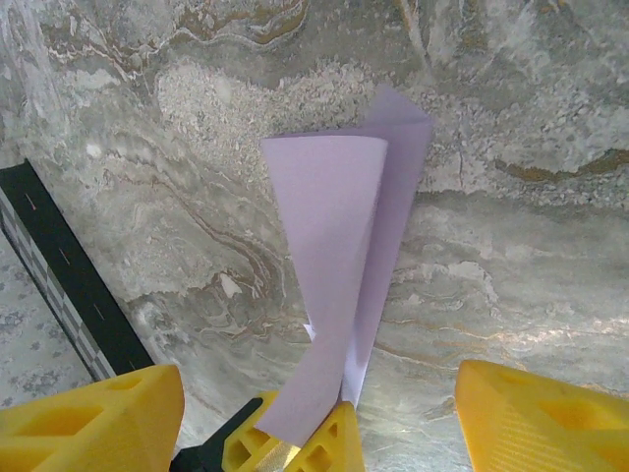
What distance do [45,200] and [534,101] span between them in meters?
0.54

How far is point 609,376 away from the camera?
4.55 inches

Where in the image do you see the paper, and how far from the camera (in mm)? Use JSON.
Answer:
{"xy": [339, 246], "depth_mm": 165}

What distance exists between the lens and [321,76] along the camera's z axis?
141 mm

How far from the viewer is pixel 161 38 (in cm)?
19.6

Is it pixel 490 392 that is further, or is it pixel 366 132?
pixel 366 132

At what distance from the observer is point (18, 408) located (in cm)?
7.0

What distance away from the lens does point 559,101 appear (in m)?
0.10

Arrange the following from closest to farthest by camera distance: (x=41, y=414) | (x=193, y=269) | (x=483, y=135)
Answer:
(x=41, y=414)
(x=483, y=135)
(x=193, y=269)

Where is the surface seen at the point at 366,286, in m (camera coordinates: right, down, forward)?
(0.022, 0.022, 0.168)

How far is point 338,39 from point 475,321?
111 millimetres

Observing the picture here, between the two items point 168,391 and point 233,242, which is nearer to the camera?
point 168,391

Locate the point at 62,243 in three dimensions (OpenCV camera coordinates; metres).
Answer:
(-0.309, 0.008, 0.464)

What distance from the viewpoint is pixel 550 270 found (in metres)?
0.12

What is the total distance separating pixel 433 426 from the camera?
0.18m

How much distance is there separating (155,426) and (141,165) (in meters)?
0.23

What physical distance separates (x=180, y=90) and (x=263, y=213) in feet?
0.26

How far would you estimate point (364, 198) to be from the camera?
0.479 feet
